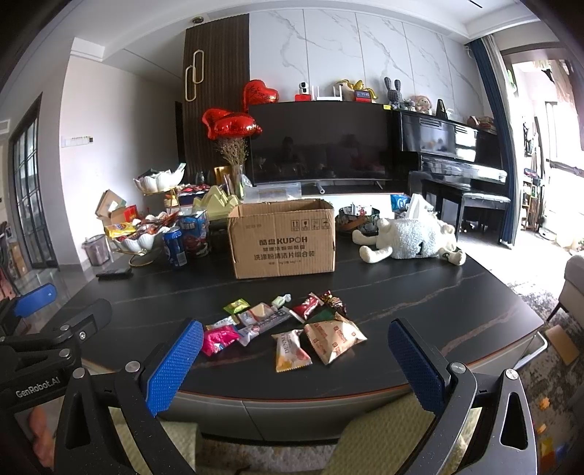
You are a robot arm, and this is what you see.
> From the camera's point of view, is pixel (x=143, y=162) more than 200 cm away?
yes
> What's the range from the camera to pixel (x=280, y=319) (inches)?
~14.7 in
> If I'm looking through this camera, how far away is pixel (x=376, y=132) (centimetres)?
~168.7 cm
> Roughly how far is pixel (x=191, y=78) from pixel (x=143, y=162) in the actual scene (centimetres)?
~167.0 cm
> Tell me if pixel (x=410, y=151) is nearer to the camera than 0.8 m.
no
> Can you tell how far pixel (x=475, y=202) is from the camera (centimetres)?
~140.7 cm
